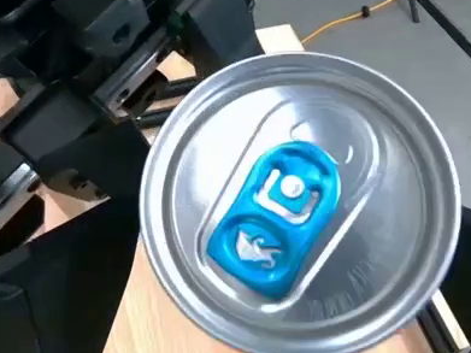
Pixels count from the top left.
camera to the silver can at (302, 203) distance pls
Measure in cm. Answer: Approximately 6.2 centimeters.
